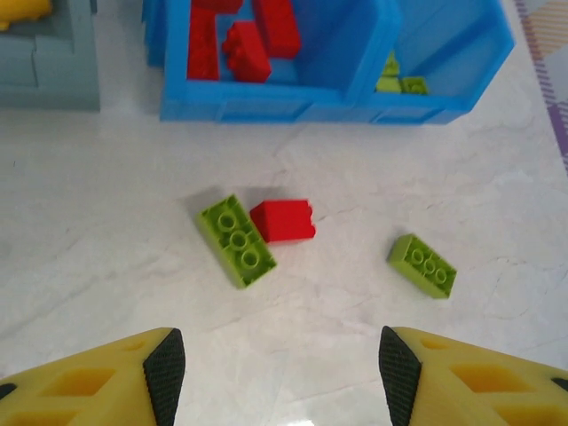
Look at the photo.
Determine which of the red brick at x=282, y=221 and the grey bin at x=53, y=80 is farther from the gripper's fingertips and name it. the grey bin
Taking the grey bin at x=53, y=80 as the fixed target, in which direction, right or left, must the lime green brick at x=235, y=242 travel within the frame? left
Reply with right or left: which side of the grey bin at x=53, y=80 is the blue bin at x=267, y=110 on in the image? right
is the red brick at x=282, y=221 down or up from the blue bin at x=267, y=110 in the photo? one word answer down
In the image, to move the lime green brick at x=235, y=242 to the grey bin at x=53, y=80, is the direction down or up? up
